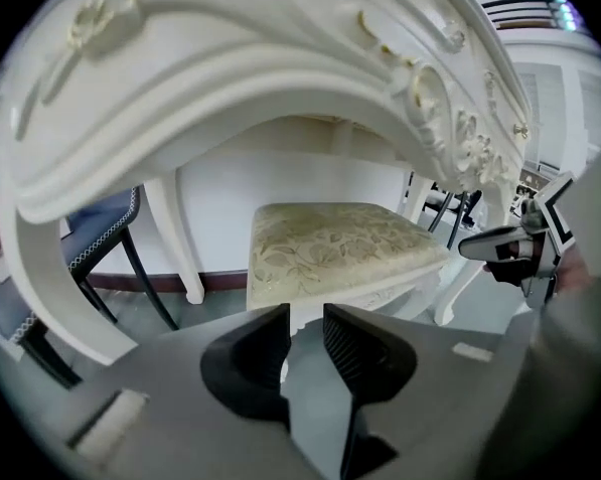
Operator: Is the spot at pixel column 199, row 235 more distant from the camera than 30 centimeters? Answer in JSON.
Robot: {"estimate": true}
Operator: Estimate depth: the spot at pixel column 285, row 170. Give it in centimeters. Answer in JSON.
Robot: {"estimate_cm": 43.4}
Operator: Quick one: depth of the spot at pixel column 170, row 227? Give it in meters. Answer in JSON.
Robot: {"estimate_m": 0.343}
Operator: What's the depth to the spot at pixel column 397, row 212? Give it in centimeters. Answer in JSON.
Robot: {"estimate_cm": 65.8}
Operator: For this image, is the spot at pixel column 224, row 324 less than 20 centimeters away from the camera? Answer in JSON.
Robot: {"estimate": true}
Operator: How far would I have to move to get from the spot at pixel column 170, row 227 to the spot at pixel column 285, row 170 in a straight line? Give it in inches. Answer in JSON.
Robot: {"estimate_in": 14.5}
